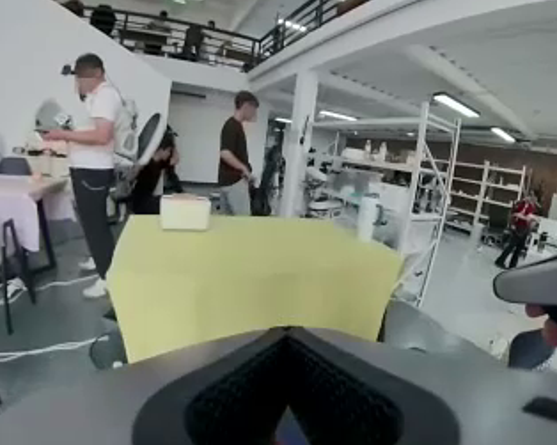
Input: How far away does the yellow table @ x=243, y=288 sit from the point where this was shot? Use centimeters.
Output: 84.0cm from the camera.
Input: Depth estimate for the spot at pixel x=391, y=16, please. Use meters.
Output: Approximately 2.017m.
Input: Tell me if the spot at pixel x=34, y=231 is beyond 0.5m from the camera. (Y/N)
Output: Y
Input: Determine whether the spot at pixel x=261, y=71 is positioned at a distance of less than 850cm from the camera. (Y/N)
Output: Y
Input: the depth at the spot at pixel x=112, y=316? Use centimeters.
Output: Estimated at 111.6cm.
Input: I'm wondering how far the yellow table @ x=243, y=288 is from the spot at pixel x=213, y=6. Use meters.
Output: They're about 9.758m apart.
